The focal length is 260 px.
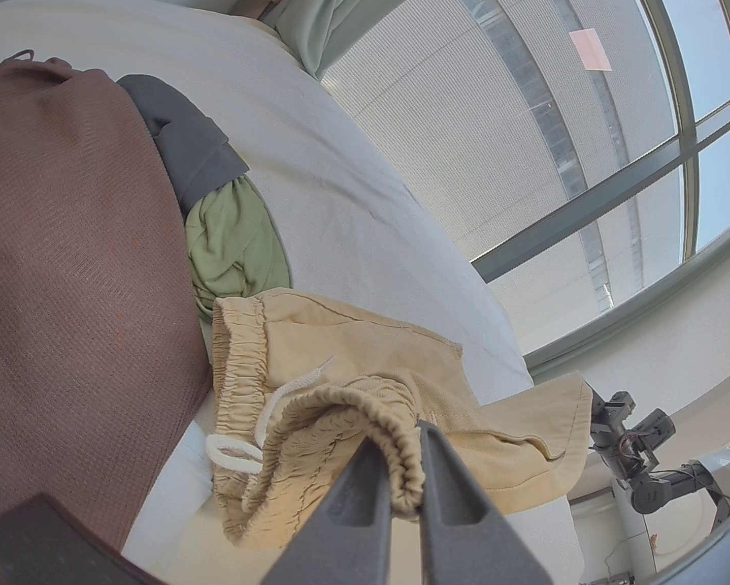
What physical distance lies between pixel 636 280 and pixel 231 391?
2.44 metres

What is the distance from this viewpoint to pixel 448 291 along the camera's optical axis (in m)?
0.69

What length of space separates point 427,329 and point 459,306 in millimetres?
323

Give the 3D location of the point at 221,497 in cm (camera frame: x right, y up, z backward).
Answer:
(-8.1, -11.0, -11.3)

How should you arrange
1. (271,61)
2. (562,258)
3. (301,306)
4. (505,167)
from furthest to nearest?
(562,258)
(505,167)
(271,61)
(301,306)

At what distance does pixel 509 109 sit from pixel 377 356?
1.27 meters

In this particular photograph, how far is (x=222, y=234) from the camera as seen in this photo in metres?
0.19

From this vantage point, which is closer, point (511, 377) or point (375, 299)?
point (375, 299)

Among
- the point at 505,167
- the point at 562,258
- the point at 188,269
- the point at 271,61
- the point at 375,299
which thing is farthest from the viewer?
the point at 562,258

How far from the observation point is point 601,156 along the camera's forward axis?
3.180 feet

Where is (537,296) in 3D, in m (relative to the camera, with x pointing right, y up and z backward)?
(1.134, -0.030, -1.515)

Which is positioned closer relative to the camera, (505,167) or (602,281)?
(505,167)

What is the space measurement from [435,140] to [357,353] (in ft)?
3.78

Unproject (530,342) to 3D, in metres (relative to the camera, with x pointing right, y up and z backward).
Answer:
(1.297, -0.406, -1.808)

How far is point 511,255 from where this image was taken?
1.33 meters

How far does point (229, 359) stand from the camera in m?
0.14

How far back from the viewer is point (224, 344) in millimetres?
156

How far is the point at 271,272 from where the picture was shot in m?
0.22

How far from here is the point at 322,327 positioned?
9.49 inches

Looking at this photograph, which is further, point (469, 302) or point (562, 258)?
point (562, 258)

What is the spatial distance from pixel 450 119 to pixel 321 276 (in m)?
1.09

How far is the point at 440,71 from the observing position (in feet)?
2.80

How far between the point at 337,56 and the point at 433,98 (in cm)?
43.5
